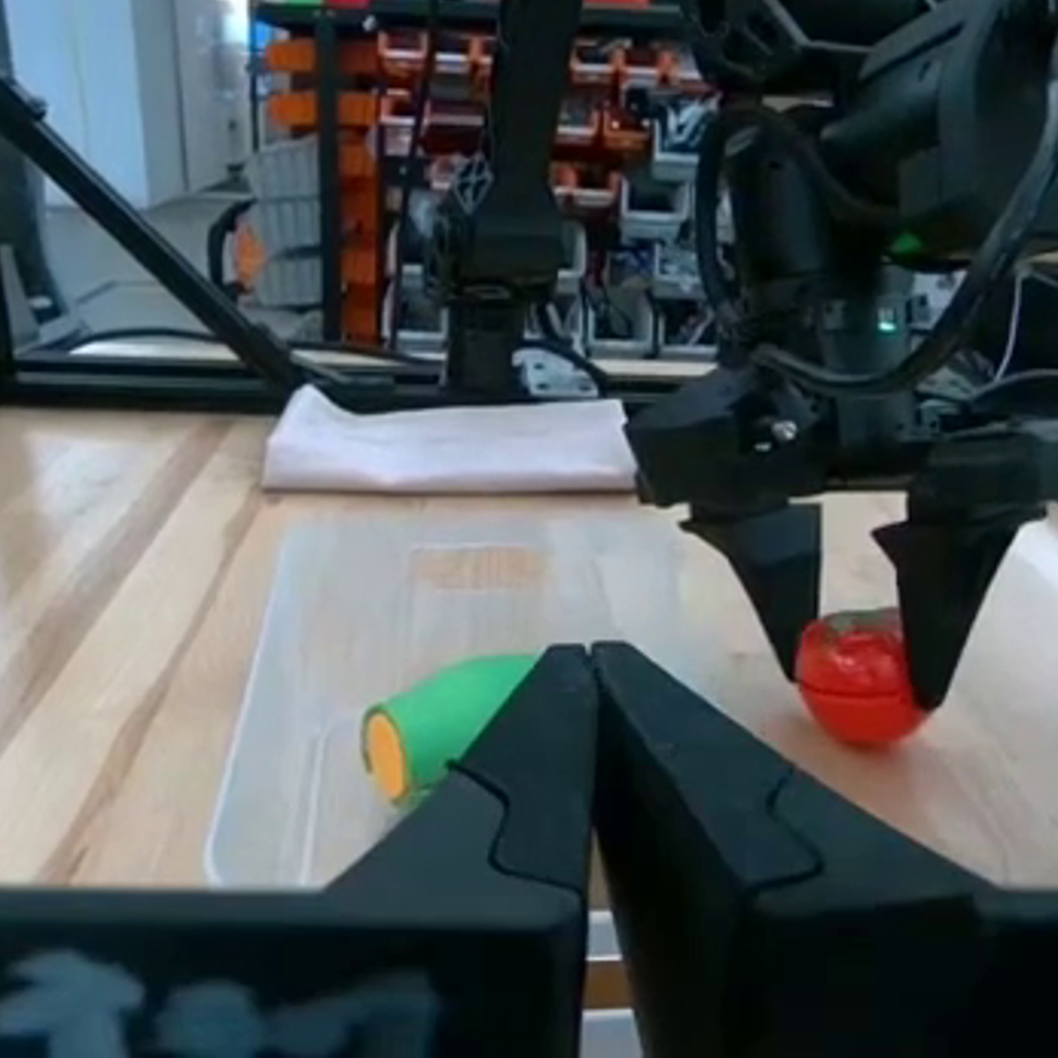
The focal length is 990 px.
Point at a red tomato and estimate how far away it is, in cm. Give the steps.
Position in the image: (855, 678)
Endpoints: (837, 613), (874, 745)
Apparent size = √((874 − 837)² + (745 − 613)²) = 137 px
Real size ≈ 4.9 cm
Distance = focal length × real size ÷ apparent size = 990 × 4.9 ÷ 137 = 35.4 cm
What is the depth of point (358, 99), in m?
2.240
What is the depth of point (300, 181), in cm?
238.9
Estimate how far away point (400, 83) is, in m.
2.102
